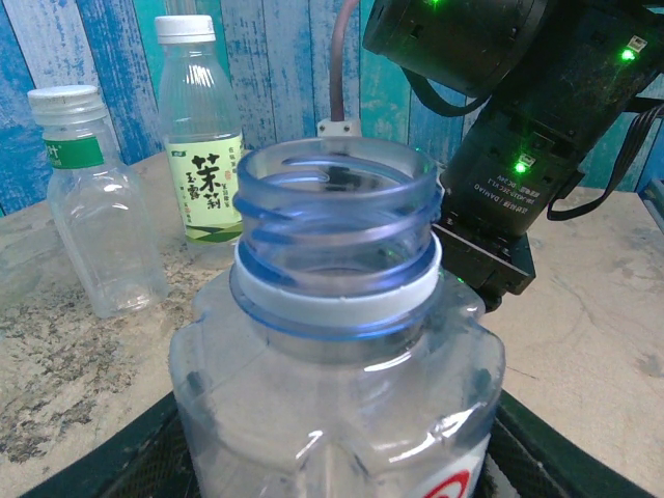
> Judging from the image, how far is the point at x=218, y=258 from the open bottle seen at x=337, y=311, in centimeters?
around 31.9cm
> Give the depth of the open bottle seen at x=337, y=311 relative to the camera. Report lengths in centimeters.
around 6.4cm
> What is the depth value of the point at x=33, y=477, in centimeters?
around 20.3cm
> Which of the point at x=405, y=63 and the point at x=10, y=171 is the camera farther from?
the point at x=10, y=171
